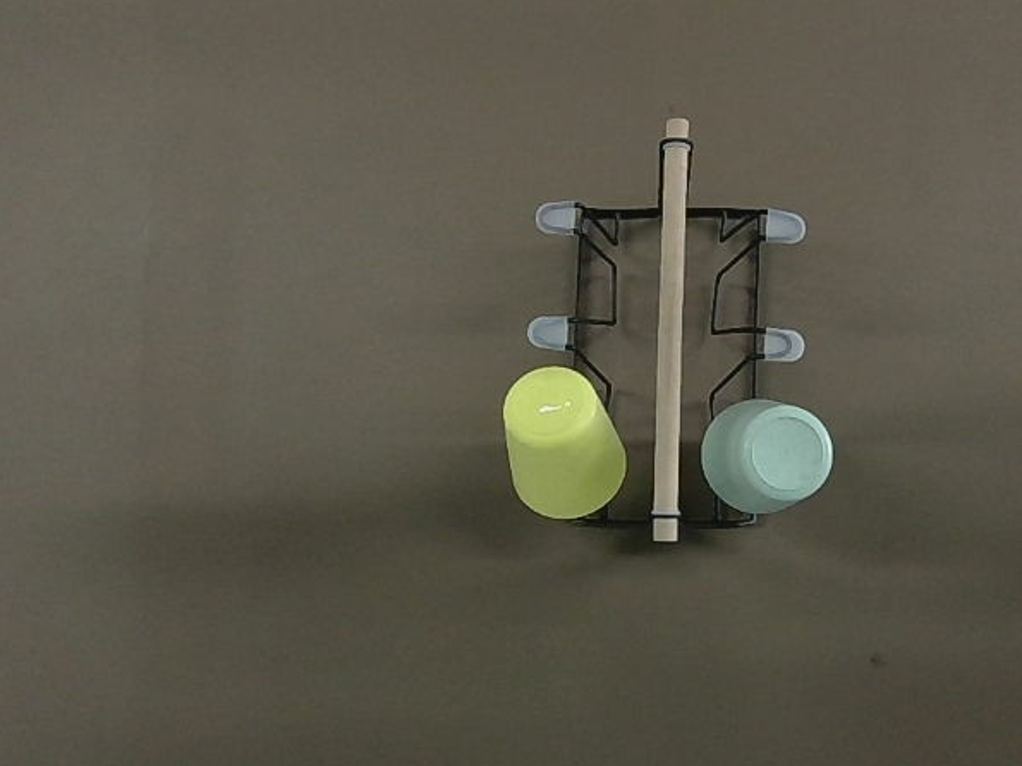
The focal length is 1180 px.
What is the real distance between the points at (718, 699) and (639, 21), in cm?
50.3
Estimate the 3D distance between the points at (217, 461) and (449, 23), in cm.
36.7
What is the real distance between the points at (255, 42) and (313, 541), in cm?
37.7
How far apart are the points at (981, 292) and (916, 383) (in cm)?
8.5
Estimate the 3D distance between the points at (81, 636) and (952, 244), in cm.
68.7
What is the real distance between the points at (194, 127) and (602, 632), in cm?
47.9
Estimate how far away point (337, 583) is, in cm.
84.3
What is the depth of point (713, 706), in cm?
83.2
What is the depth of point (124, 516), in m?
0.842
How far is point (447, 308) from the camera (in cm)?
86.1
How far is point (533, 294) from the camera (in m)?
0.866
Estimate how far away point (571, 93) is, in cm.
88.1
